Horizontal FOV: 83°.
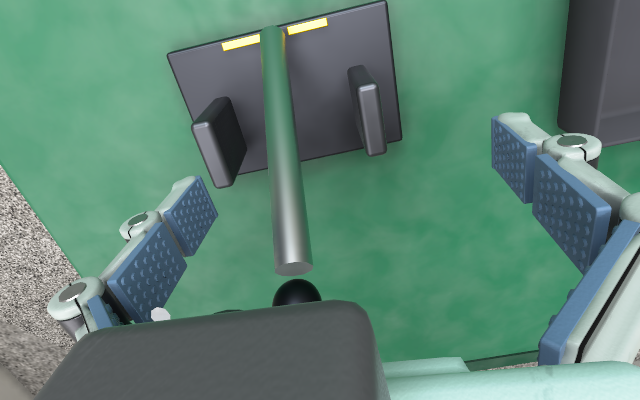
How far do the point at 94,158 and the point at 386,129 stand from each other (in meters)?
0.262

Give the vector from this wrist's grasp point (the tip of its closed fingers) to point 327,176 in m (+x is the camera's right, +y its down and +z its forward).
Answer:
(-0.003, -0.009, 0.172)

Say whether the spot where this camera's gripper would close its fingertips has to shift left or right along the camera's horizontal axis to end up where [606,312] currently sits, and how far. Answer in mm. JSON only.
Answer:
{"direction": "right", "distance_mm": 45}

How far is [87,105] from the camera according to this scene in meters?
0.306

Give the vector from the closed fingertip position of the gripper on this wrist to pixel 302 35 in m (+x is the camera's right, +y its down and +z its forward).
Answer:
(-0.023, -0.109, 0.099)

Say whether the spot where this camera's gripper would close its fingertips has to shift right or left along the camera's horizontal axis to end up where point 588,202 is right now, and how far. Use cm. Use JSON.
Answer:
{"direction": "right", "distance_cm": 6.0}

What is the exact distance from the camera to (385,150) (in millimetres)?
247

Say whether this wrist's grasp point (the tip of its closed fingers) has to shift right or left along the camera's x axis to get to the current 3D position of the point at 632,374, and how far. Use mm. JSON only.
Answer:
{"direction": "right", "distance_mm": 26}

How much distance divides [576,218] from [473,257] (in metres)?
0.315

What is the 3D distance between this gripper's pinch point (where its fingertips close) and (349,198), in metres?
0.186

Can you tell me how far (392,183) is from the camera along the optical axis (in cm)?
34.9

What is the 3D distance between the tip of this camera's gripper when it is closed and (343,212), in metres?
0.194

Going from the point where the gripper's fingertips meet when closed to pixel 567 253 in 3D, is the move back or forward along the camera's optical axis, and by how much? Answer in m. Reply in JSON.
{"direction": "back", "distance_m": 0.060}

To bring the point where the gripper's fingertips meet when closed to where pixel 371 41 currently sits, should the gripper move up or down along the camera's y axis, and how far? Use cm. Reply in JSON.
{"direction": "up", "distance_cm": 10.6}

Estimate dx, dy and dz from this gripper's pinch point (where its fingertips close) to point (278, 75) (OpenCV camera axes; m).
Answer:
(-0.035, -0.062, 0.049)

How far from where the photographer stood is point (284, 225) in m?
0.168

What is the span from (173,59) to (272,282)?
24.5cm

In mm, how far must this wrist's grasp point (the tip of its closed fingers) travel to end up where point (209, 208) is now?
68

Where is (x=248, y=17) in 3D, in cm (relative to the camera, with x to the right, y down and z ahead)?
(-5.4, -13.8, 27.6)

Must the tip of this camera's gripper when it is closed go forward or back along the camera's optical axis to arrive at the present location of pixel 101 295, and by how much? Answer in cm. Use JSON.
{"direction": "back", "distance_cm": 5.5}
